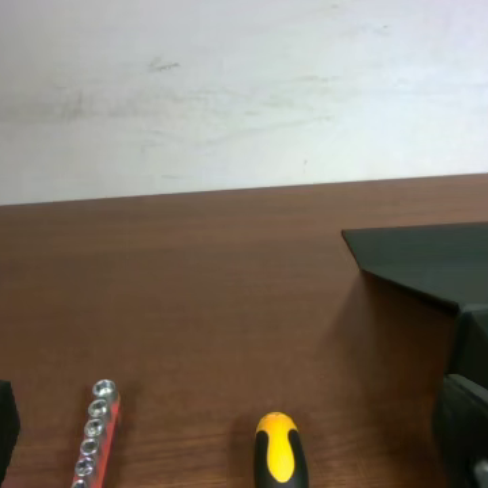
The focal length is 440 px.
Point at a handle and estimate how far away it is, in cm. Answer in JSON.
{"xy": [278, 454], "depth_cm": 23.4}
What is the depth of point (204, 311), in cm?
38.9
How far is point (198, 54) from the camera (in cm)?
52.6
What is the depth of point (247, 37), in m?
0.521
